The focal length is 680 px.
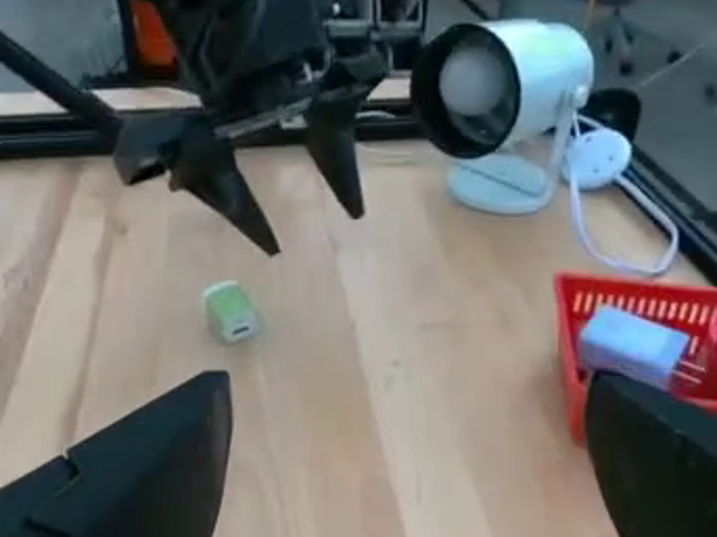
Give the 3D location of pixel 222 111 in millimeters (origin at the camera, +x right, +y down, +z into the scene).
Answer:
(-80, -91, 393)

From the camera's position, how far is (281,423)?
41.5cm

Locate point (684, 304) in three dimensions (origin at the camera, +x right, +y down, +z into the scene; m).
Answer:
(0.215, 0.024, 0.450)

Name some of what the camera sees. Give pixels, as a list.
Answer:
- red tray (692, 352)

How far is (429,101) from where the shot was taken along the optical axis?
22.95 inches

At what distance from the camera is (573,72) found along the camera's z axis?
0.57 meters

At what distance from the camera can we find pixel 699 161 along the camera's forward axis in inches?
99.56

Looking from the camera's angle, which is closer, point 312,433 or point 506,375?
point 312,433

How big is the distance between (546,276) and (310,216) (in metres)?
0.21

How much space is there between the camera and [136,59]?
2.50 metres

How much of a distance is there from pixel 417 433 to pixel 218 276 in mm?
210

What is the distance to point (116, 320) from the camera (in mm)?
485

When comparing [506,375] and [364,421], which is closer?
[364,421]

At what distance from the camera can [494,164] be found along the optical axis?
26.24 inches

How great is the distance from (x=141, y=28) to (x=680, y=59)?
2462mm

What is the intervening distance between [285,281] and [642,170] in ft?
1.23

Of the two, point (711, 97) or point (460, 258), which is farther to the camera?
point (711, 97)

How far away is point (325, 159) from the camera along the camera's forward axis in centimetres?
44.0
